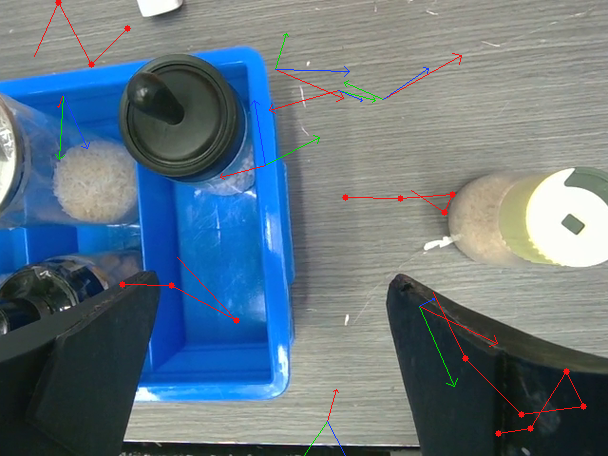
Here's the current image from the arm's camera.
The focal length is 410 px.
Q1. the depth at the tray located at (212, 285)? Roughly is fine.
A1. ~311 mm

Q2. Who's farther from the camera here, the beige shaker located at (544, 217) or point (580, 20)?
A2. point (580, 20)

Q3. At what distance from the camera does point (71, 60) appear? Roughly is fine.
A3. ~323 mm

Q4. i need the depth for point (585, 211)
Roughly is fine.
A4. ~196 mm

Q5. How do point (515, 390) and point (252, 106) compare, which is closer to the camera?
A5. point (515, 390)

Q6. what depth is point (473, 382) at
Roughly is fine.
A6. ~87 mm

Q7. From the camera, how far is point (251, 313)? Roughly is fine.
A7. ~309 mm

